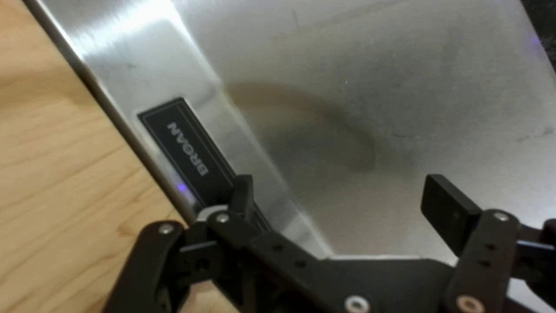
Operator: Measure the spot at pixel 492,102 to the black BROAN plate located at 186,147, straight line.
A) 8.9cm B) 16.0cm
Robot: B) 16.0cm
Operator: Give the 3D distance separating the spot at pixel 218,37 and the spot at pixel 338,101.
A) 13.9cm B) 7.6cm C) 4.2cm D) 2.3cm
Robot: B) 7.6cm
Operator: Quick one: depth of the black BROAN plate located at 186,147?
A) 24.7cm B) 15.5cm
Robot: B) 15.5cm
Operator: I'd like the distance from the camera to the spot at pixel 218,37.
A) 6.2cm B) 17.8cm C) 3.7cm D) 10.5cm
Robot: B) 17.8cm
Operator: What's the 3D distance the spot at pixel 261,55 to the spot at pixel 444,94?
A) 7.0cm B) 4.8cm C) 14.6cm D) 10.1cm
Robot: D) 10.1cm
